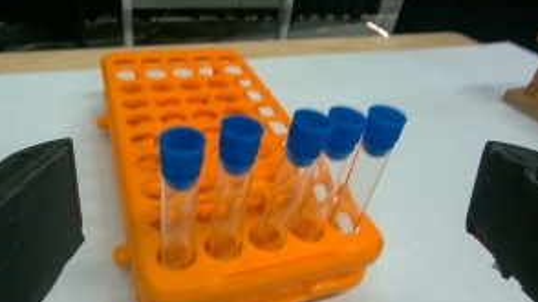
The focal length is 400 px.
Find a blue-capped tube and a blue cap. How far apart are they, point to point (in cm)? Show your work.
Blue-capped tube: pixel (310, 127), depth: about 15.5 cm
Blue cap: pixel (183, 141), depth: about 14.3 cm
Offset in the image plane: about 4.8 cm
Depth offset = 15.5 - 14.3 = 1.2 cm
Straight-line distance = sqrt(offset in the image plane^2 + depth offset^2) = sqrt(4.8^2 + 1.2^2) = 4.9 cm
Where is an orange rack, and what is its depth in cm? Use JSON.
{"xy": [169, 88], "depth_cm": 31.4}
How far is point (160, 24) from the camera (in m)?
2.122
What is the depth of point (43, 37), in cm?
184.0
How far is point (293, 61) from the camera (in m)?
0.494
